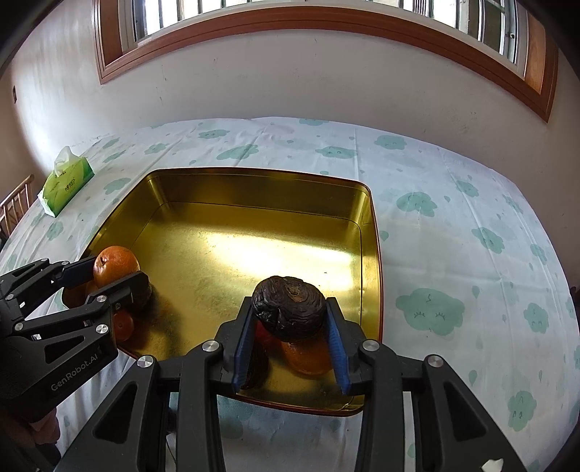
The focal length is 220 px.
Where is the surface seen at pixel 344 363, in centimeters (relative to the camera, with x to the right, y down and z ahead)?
(2.0, 4.1, 6.9)

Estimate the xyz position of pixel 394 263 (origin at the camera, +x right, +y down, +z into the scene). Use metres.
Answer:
(0.097, 0.016, 0.188)

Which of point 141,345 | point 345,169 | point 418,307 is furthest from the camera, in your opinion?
point 345,169

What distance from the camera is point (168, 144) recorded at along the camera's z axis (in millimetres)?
371

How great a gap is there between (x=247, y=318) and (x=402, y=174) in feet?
0.979

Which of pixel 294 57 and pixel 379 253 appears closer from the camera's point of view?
pixel 379 253

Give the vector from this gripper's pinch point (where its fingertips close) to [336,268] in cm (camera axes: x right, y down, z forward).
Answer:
(3.9, -1.8, 5.7)

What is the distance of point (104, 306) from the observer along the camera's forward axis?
9.0 cm

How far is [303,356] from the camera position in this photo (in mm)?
116

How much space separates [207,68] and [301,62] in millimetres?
263

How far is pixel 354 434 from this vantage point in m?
0.102

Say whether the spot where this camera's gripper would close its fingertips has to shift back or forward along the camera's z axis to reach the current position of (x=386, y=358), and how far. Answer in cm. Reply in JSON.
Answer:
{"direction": "back", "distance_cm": 6.4}

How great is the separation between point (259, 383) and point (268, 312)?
6.7 cm

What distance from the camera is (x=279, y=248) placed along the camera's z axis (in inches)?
7.92

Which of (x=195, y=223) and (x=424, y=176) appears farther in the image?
(x=424, y=176)

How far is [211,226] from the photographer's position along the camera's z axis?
219mm

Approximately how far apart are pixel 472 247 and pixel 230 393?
27.8cm

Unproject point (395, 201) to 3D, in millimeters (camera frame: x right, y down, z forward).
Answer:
(129, -54, 246)

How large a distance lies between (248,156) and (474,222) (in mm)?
344

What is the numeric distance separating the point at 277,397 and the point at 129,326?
0.400 ft

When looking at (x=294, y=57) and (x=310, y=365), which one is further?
(x=294, y=57)

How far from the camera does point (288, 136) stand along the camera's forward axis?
1.172ft

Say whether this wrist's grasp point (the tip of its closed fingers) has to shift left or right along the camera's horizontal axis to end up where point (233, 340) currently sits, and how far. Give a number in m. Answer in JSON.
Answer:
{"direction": "left", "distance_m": 0.023}

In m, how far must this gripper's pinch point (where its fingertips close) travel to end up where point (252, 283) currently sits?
0.059

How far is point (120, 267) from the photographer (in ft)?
0.417

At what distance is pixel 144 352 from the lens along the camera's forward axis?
13.5cm

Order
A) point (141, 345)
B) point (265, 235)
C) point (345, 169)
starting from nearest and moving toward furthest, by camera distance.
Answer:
point (141, 345) < point (265, 235) < point (345, 169)
